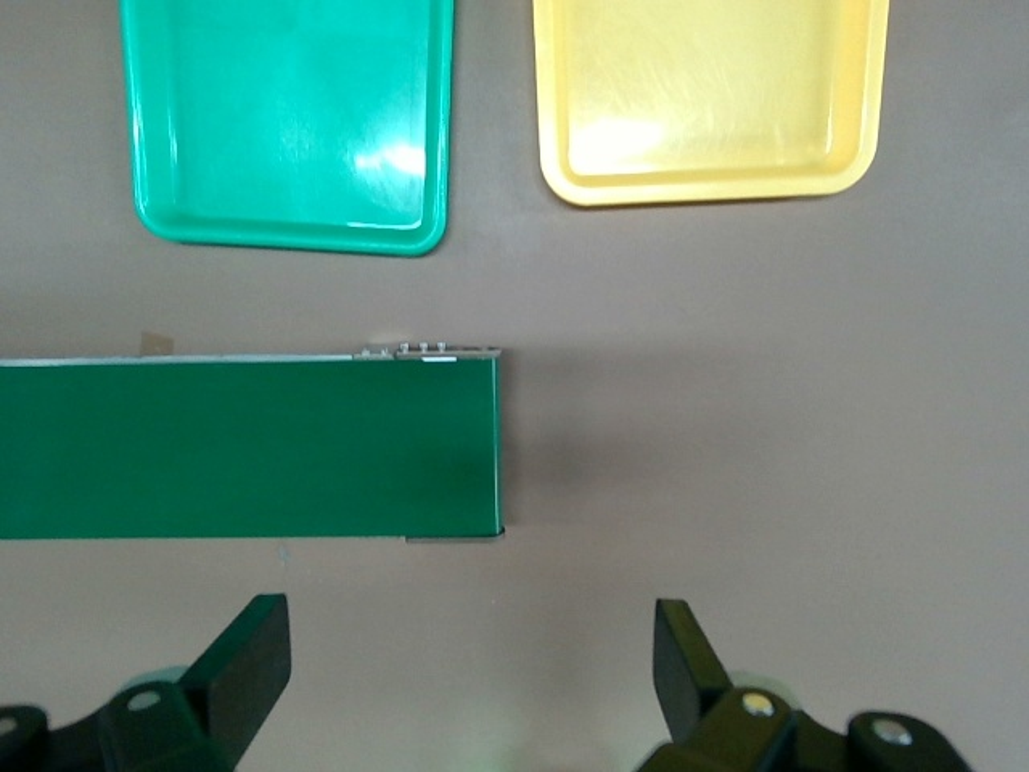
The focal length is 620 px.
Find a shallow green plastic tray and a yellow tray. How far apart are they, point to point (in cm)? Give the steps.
Shallow green plastic tray: pixel (291, 119), depth: about 51.0 cm
Yellow tray: pixel (672, 100), depth: about 50.4 cm
Difference across the image: about 31.3 cm
Depth difference = 51.0 - 50.4 = 0.6 cm
Straight-line distance = sqrt(difference across the image^2 + depth difference^2) = sqrt(31.3^2 + 0.6^2) = 31.3 cm
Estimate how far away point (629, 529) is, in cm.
58.9
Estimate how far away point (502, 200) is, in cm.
52.4
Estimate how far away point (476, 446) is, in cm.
50.0
